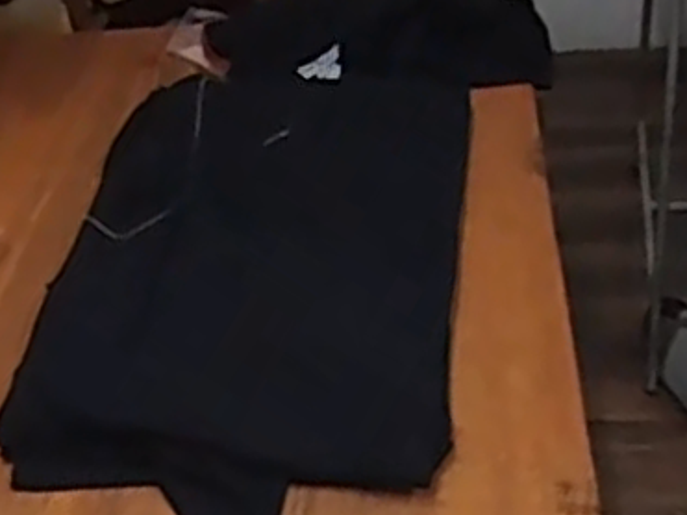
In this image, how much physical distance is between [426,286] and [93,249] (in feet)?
1.09

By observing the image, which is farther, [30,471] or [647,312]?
[647,312]

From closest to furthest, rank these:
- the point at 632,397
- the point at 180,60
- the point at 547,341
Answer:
the point at 547,341 < the point at 180,60 < the point at 632,397

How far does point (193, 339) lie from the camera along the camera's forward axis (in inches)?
41.95

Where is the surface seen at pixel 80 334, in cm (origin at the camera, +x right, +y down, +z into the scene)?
(-24.1, 7.0, 109.7)

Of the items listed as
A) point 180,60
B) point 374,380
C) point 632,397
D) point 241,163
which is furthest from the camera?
point 632,397

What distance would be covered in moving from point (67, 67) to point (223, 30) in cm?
20.6

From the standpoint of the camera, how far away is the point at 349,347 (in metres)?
1.01

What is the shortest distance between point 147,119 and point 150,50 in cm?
22.2

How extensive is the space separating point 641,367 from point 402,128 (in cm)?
95.8

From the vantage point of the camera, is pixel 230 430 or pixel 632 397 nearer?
pixel 230 430

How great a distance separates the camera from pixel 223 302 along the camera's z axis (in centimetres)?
108.3

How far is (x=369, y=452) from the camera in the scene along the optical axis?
97.0cm

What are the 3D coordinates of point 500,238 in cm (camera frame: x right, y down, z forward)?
(16.0, -2.0, 123.6)

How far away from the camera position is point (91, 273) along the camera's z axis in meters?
1.17

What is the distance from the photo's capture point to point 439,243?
121.8 cm

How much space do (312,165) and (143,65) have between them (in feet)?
1.13

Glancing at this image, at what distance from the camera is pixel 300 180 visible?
4.099ft

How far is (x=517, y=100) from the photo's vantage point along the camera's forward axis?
1.40 m

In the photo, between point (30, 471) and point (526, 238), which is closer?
point (30, 471)

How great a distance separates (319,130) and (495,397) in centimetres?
39.4

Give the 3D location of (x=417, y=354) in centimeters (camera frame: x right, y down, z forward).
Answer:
(6.4, 8.4, 105.4)

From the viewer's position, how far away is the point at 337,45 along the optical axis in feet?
4.62
